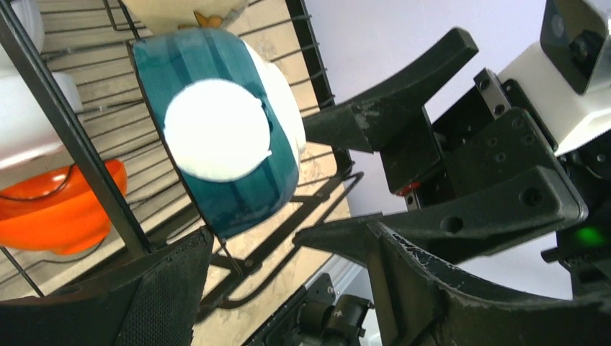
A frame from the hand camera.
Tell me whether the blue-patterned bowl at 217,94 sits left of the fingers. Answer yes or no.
Yes
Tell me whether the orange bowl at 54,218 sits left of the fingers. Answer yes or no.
Yes
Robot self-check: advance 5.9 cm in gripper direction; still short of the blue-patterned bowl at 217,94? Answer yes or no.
No
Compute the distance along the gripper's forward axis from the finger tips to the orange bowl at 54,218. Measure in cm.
5.0
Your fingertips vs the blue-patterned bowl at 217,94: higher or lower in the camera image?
Lower
